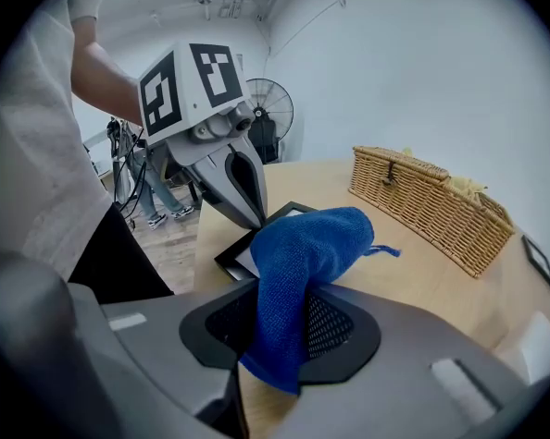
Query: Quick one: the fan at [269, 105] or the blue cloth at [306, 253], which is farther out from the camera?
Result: fan
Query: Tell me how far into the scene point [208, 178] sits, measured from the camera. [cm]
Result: 11.9
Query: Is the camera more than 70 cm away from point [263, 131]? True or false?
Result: True.
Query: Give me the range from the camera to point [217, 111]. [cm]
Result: 8.4
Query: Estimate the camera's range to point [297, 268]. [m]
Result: 0.083
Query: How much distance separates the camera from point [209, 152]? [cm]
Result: 11.6
